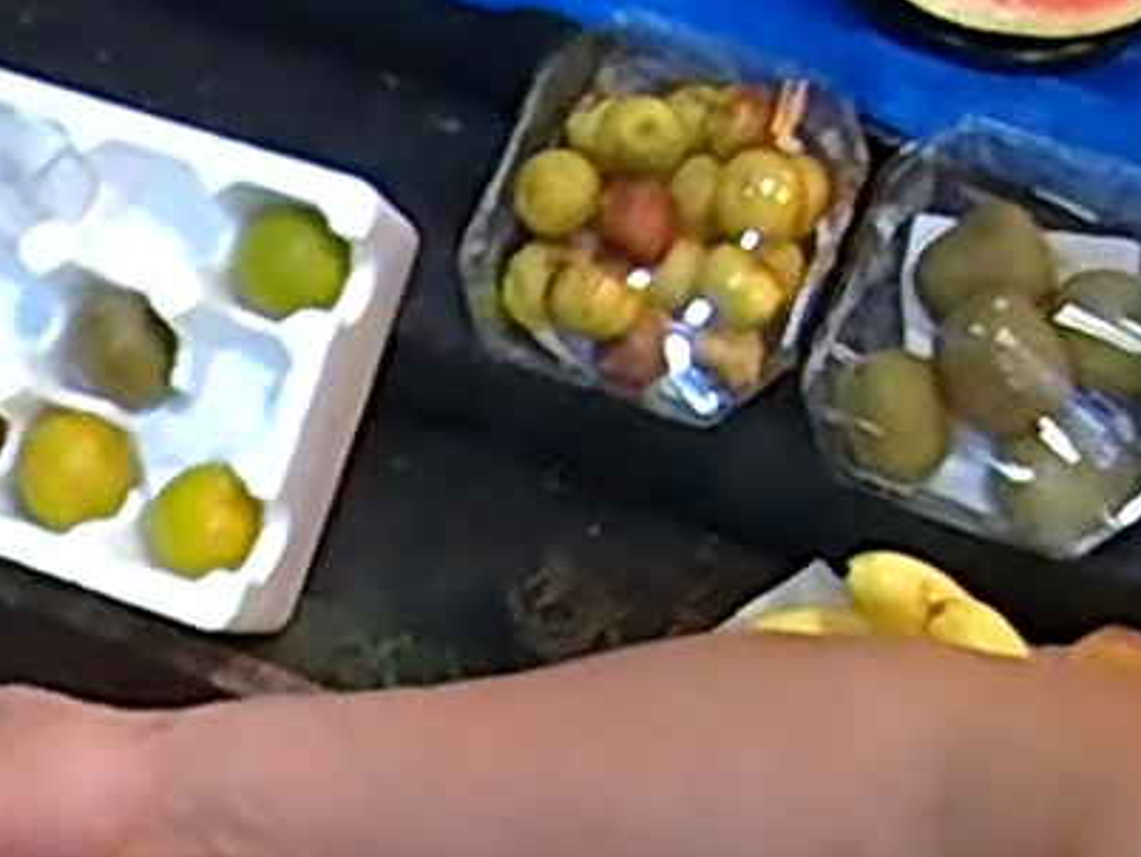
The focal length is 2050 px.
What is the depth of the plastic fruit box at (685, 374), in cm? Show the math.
Endpoints: (733, 46), (591, 390)
True span ~ 15.5 cm
Apparent span = sqrt((733 - 591)**2 + (390 - 46)**2) = 372 px
Distance = focal length * true span / apparent span = 2050 * 15.5 / 372 = 85.4 cm
